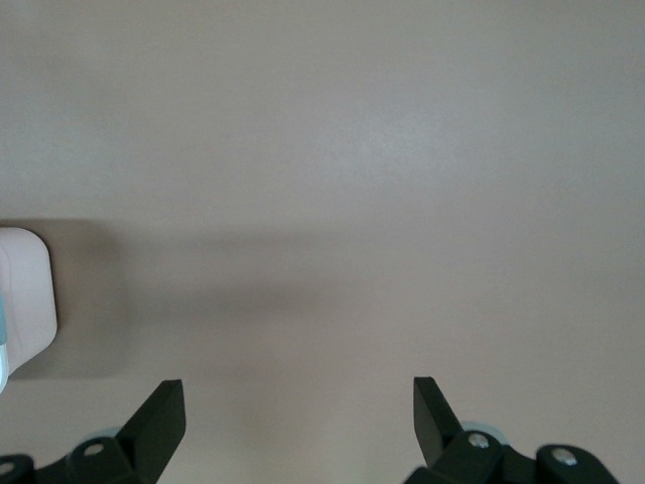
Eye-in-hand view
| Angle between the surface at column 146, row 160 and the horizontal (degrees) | 0 |
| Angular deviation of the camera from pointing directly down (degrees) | 9 |
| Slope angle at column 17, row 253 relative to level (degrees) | 79 |
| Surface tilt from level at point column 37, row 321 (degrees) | 81 |
